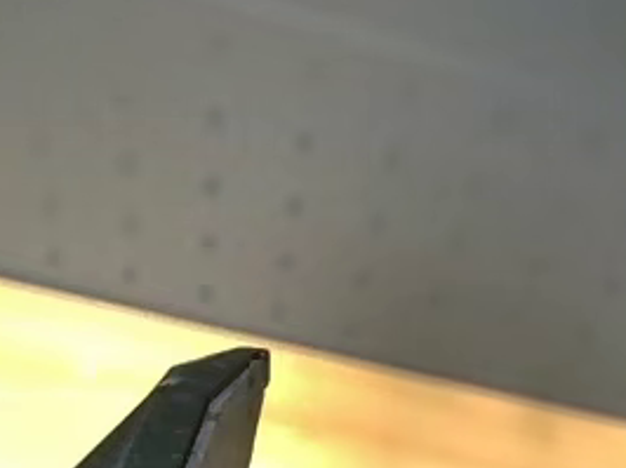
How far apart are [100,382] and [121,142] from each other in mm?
87

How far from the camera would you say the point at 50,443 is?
0.945ft

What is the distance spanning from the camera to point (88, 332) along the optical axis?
0.314 m

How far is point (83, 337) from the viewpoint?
1.028ft

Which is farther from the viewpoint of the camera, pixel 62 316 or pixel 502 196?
pixel 62 316

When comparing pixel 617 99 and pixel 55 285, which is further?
pixel 55 285

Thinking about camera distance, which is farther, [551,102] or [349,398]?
[349,398]

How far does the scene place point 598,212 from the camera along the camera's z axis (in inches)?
9.53

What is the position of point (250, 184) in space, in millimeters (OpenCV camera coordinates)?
(-16, -12, 256)

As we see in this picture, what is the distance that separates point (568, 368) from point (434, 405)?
0.150 feet

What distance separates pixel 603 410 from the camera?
299 millimetres

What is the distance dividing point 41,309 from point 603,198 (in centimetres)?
18.6

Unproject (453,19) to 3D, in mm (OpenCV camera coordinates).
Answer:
(31, -47, 213)

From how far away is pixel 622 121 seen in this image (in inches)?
8.74

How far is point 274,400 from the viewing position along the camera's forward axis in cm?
30.0

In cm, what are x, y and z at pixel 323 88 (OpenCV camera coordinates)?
(0.3, -3.4, 23.1)

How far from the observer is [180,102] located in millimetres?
242

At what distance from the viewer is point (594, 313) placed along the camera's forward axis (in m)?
0.268

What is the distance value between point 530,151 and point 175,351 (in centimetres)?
13.7

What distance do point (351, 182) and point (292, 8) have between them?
50mm

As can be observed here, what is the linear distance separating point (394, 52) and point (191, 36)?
0.152 ft
